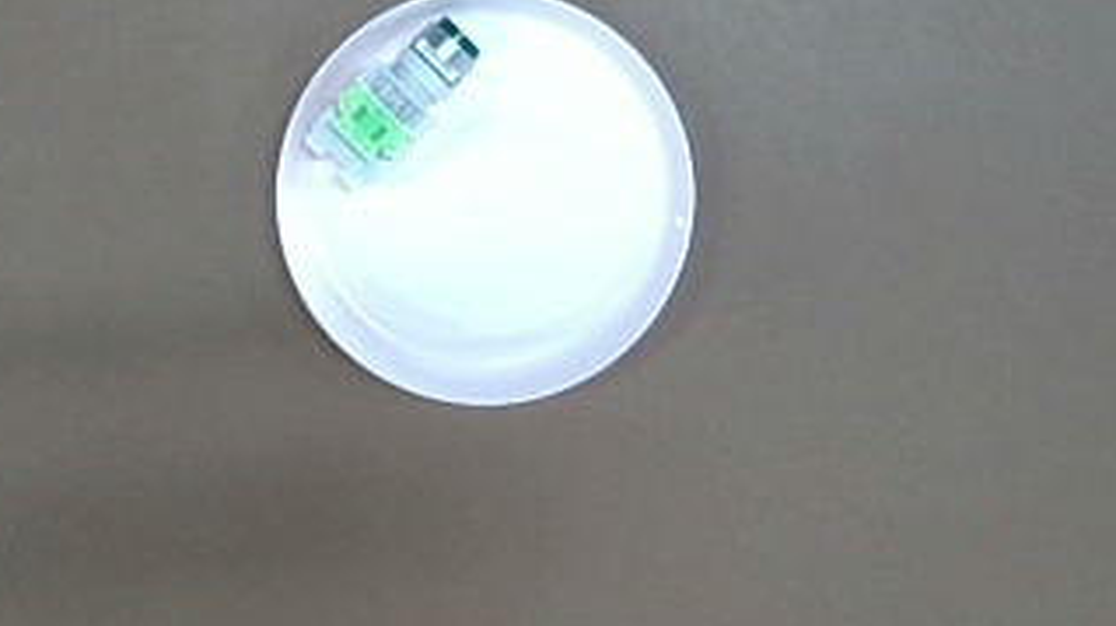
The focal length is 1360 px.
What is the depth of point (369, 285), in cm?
61.7
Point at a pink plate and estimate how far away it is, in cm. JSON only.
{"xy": [540, 292], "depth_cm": 61.5}
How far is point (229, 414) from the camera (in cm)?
62.8
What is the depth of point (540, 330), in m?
0.616
